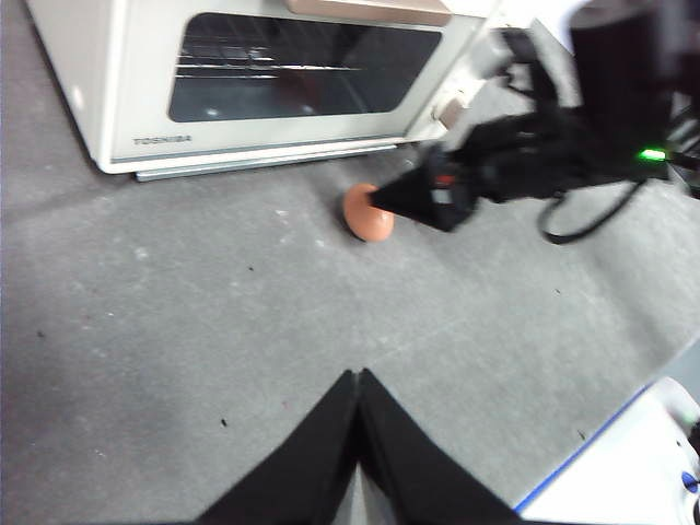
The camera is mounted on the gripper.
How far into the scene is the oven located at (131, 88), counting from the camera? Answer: Looks like 30.5 centimetres.
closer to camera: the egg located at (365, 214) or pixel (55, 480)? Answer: I'd say pixel (55, 480).
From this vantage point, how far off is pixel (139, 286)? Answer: Depth: 34.8 centimetres.
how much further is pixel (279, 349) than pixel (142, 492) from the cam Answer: Approximately 8.6 centimetres.
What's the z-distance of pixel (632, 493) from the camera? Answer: Somewhere near 43.5 centimetres.
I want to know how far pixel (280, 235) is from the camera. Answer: It's roughly 42.7 centimetres from the lens.
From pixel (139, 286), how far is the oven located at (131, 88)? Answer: It comes to 13.1 centimetres.
